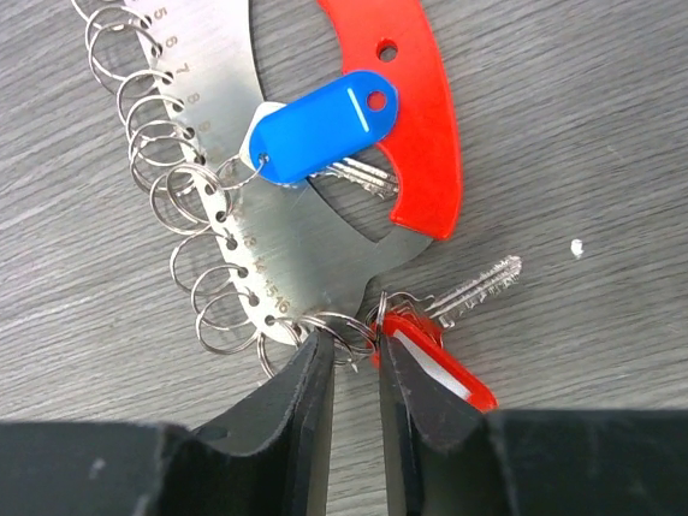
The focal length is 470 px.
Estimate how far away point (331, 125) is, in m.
0.137
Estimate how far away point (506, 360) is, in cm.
15.1
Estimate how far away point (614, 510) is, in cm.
3.0
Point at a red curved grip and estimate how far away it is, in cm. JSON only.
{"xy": [421, 147], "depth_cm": 14.0}
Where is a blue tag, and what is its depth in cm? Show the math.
Location: (344, 117)
Edge pixels: (252, 163), (396, 91)
Apparent span = √((396 - 252)² + (163 - 91)²) = 161 px
Real span ≈ 4.9 cm
Depth = focal length · real span / apparent span = 470 · 4.9 / 161 = 14.3 cm
